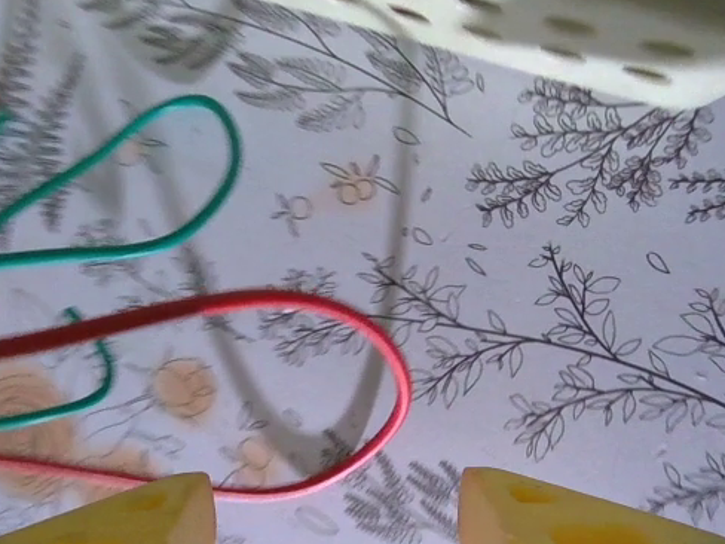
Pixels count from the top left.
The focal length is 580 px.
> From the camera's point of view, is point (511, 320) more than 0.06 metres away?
Yes
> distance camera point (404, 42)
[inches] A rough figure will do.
About 5 inches
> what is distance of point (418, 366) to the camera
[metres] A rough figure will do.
About 0.14 metres
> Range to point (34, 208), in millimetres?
About 161 millimetres
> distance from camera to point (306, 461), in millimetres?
About 145 millimetres
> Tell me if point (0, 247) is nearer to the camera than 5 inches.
No
